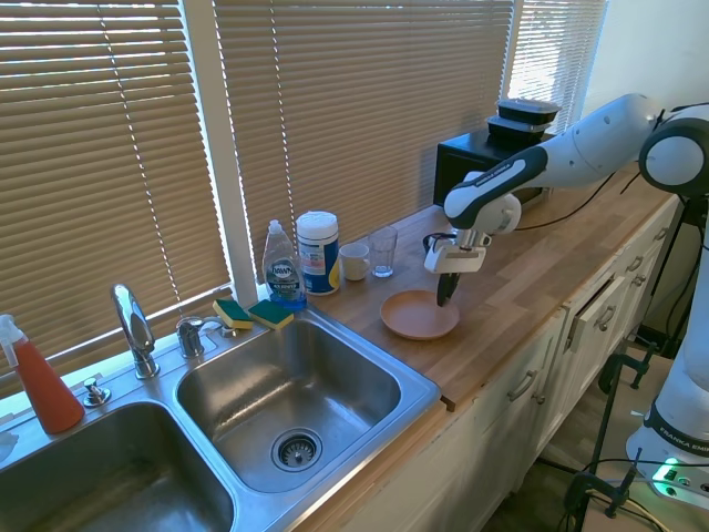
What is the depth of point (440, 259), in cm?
105.2
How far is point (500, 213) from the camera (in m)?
0.95
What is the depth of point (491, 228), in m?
0.97
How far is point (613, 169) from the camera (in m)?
0.76
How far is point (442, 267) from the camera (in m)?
1.07
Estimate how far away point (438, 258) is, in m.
1.05
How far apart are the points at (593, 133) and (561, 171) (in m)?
0.08
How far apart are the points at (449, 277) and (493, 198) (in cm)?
28.9
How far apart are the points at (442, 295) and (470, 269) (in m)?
0.10
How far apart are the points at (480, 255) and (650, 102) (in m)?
0.53
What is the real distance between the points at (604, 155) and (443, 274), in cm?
46.6
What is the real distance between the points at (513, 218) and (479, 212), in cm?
10.2
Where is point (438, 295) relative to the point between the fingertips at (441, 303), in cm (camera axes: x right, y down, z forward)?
-1.1, -2.1, -1.4
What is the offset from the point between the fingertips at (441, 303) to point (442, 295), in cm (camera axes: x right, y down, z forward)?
-0.2, -2.2, -2.7
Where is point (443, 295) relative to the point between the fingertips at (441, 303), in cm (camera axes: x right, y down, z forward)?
0.0, -2.2, -2.8
